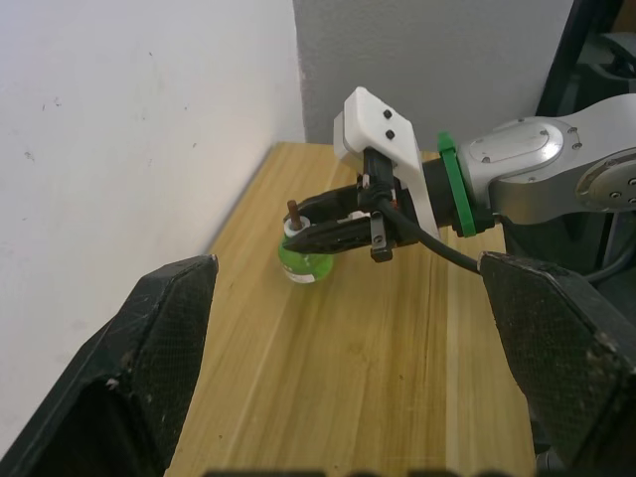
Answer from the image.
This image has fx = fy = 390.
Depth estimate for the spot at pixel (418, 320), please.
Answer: 32.7 cm.
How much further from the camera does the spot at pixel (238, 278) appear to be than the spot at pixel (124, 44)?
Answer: 10.0 cm.
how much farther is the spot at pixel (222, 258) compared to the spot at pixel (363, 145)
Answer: 16.6 cm.
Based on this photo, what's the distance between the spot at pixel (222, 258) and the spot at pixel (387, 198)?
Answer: 22.2 cm.
